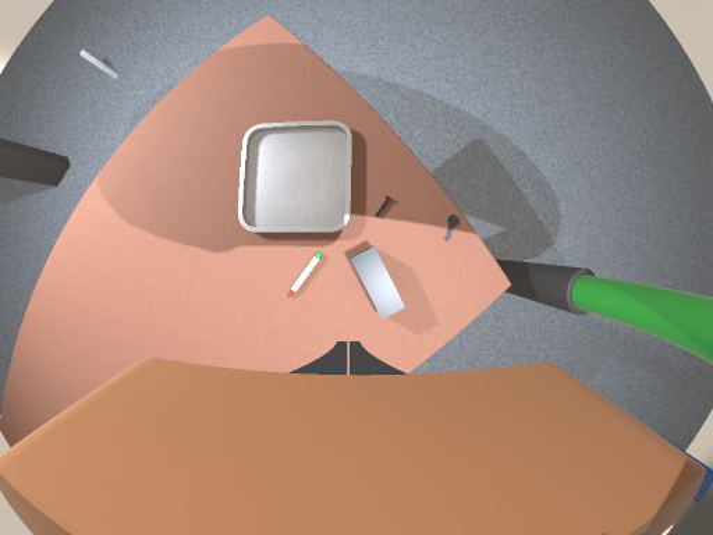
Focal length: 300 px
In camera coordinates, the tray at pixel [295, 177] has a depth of 44 centimetres.
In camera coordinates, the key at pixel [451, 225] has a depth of 45 centimetres.
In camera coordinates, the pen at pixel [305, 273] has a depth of 44 centimetres.
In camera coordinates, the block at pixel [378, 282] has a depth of 41 centimetres.
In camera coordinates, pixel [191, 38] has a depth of 115 centimetres.
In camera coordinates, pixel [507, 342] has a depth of 130 centimetres.
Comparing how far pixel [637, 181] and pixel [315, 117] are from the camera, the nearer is pixel [315, 117].
